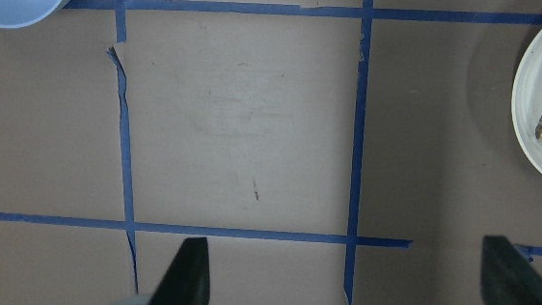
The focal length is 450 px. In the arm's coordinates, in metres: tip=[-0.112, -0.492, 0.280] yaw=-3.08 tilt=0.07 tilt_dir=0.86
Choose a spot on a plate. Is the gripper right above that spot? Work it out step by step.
Plate: at (536, 95)
Where the gripper would land: (335, 97)
Offset right in the picture: about 0.190 m
Offset up in the picture: about 0.001 m
Picture right, in the arm's axes = (cos(yaw), sin(yaw)) = (cos(-3.08), sin(-3.08)) = (-0.998, -0.062)
Picture up, in the arm's axes = (-sin(yaw), cos(yaw)) = (0.062, -0.998)
Move = offset right * picture right + offset up * picture up = 0.190 * (-0.998, -0.062) + 0.001 * (0.062, -0.998) = (-0.190, -0.013) m
Goal = tip + move = (-0.112, -0.492) + (-0.190, -0.013) = (-0.302, -0.505) m
Distance to move = sqrt((-0.190)^2 + (-0.013)^2) = 0.190 m
Lined up (within 0.02 m)? 0.190 >= 0.02, so no
